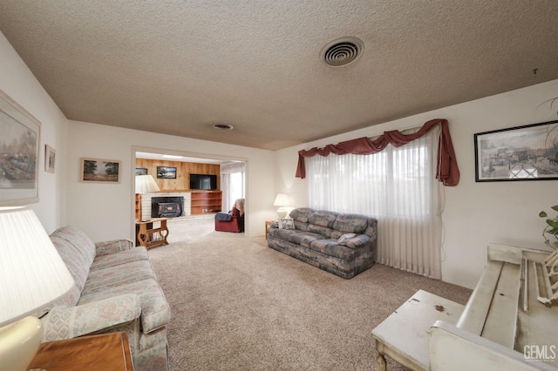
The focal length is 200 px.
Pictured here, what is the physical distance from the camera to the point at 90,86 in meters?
2.15

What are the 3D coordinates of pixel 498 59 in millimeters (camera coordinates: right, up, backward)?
(1811, 1041, -1692)

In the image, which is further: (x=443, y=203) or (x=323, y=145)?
(x=323, y=145)

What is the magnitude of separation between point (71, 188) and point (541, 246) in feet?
19.9

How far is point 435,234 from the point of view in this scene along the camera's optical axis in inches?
110

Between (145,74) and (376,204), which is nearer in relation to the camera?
(145,74)

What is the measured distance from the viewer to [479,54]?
1625 millimetres

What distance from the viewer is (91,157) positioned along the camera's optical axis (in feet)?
11.0

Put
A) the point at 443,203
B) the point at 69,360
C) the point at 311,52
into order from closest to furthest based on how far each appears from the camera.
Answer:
the point at 69,360 → the point at 311,52 → the point at 443,203

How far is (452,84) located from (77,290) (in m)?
3.76

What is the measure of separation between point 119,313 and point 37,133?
206 cm

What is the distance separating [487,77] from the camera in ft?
6.43

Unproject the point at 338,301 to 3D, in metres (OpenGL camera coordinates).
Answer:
(0.66, -1.28, -2.25)

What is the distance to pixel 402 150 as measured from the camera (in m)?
3.13

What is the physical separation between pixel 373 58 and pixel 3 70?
2.72 meters

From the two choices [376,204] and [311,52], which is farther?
[376,204]

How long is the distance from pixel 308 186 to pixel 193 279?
2845 mm

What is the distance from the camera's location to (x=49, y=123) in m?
2.37

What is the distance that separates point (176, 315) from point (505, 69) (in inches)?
151

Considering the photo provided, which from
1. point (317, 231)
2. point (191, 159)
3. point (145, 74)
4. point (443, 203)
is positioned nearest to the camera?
point (145, 74)

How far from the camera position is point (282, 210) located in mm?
4859

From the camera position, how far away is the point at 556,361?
0.64 meters

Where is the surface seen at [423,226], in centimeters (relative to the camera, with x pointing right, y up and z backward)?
(205, -59, -291)
